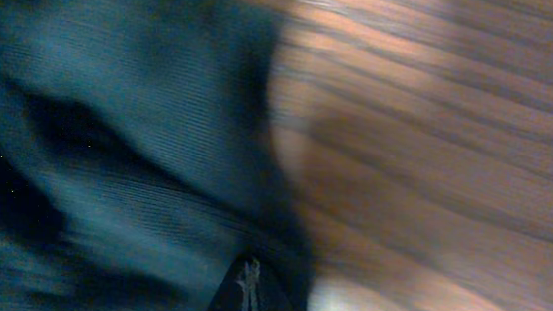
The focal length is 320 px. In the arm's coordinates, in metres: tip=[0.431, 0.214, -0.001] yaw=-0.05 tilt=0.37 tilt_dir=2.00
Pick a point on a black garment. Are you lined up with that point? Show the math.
Black garment: pixel (109, 186)
Spot straight below the gripper: (253, 273)
Offset right in the picture ≈ -0.048 m
Offset up in the picture ≈ 0.026 m
Picture right, in the arm's axes = (cos(yaw), sin(yaw)) = (cos(-0.05), sin(-0.05)) = (0.999, -0.050)
Picture up, in the arm's axes = (-sin(yaw), cos(yaw)) = (0.050, 0.999)
Move = offset right × picture right + offset up × picture up = -0.048 × (0.999, -0.050) + 0.026 × (0.050, 0.999) = (-0.047, 0.028) m
Goal = tip + move = (0.431, 0.214) + (-0.047, 0.028) = (0.384, 0.242) m
Distance to move = √((-0.047)² + 0.028²) = 0.055 m
Lined up (within 0.02 m)? 0.055 ≥ 0.02, so no
